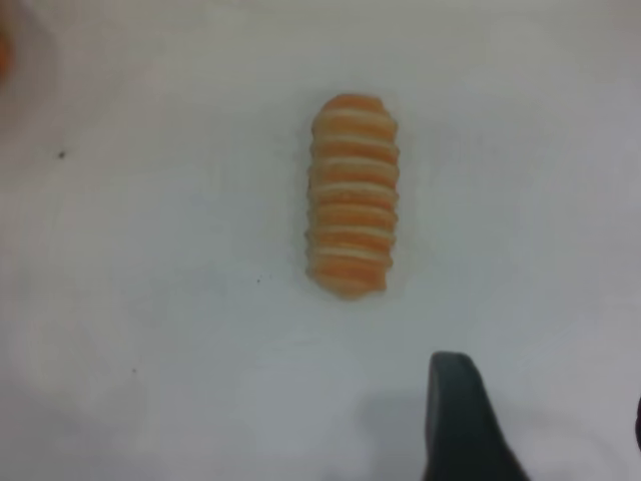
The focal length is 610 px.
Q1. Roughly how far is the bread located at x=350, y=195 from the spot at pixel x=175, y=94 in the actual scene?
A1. 16.6 cm

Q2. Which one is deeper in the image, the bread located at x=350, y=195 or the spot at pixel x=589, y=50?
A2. the spot at pixel x=589, y=50

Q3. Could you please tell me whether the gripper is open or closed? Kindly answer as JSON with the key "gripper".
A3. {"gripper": "open"}

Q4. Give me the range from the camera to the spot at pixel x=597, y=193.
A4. 44.7 cm

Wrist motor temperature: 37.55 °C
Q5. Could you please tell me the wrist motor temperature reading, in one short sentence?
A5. The wrist motor temperature is 37.55 °C.

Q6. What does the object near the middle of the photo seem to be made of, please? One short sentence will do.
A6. It seems to be made of baked dough, or of a material made to look like it.

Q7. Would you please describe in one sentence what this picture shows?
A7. An orange, ridged object that looks like a piece of bread lies on a pale surface, with dark gripper fingers at the lower right and part of another orange thing at the upper left edge.

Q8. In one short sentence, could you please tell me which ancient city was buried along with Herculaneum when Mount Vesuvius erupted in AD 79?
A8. The city of Pompeii was buried along with Herculaneum.

